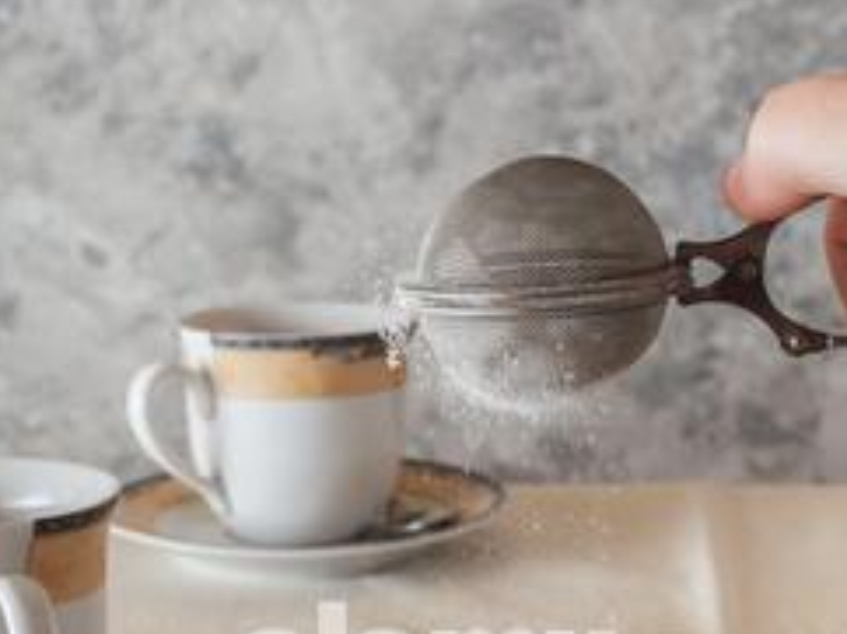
Hey, how wide's the white coffee cup at (x=281, y=418)?
about 90 mm
Estimate the actual length of the white saucer at (x=362, y=555).
about 149 mm
Could you estimate how far the white coffee cup at (x=281, y=418) is from the camera?
about 1176 mm
Give an estimate of the distance between the white coffee cup at (x=281, y=418) and the white saucer at (x=362, y=555).
about 57 mm
I'd like the distance from the camera to the white saucer at (x=362, y=555).
about 1186 mm
